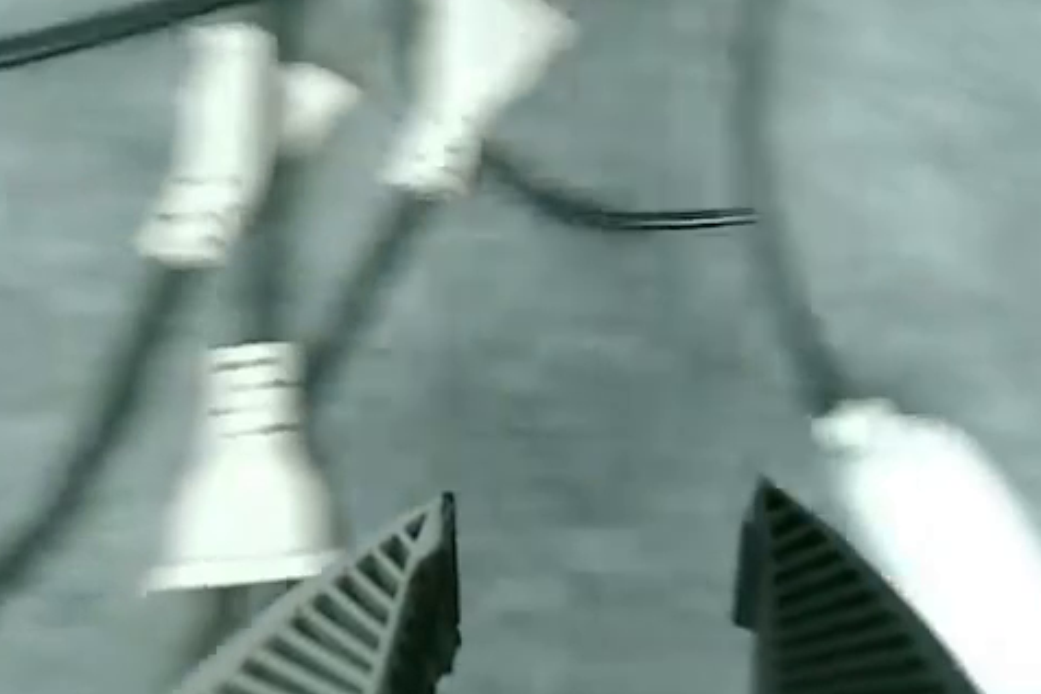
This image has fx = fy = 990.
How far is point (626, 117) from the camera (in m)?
0.16
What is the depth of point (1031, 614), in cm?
16.7
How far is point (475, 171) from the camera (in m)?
0.15
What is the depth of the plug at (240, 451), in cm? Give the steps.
True size ≈ 3.4 cm
Opposite edges: (235, 349), (248, 583)
Size in pixels = sqrt((248 - 235)^2 + (583 - 349)^2) = 234 px
Distance from the camera = focal length * true size / size in pixels = 990 * 3.4 / 234 = 14.4 cm
